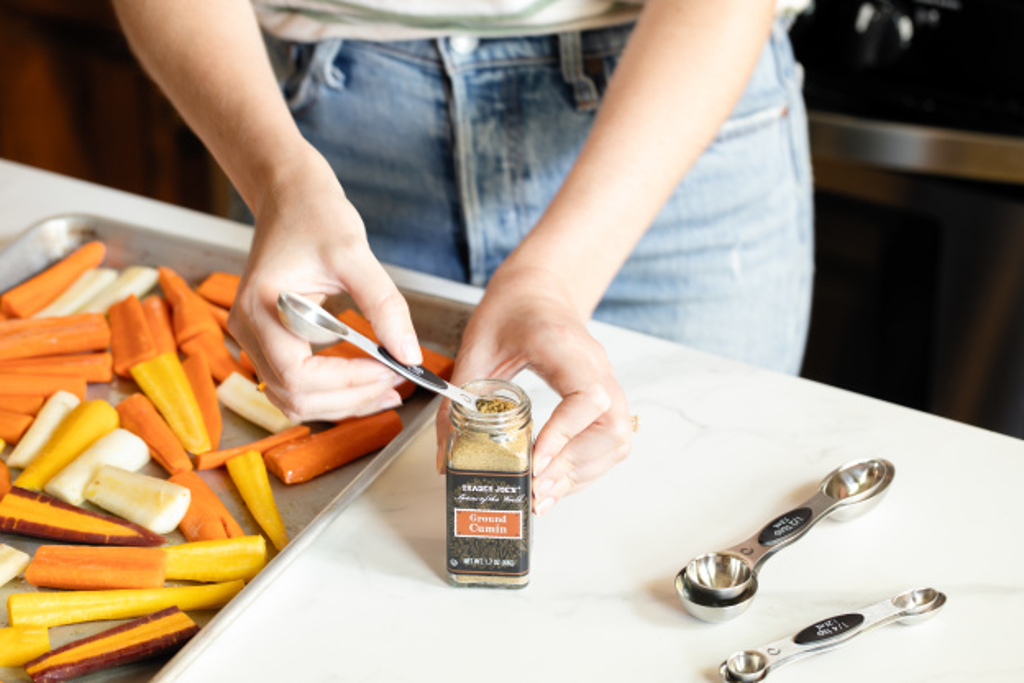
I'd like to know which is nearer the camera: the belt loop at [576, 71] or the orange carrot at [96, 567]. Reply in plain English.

The belt loop at [576, 71] and the orange carrot at [96, 567] differ in depth, and the closer of them is the orange carrot.

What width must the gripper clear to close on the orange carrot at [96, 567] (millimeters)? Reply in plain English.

The width of the orange carrot at [96, 567] is 22 mm.

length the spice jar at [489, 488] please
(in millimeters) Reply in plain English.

The estimate for the length of the spice jar at [489, 488] is 101 mm.

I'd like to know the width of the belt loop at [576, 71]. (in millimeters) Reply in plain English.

The belt loop at [576, 71] measures 15 mm across.

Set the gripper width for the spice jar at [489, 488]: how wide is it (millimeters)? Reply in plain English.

Side to side, the width of the spice jar at [489, 488] is about 39 mm.

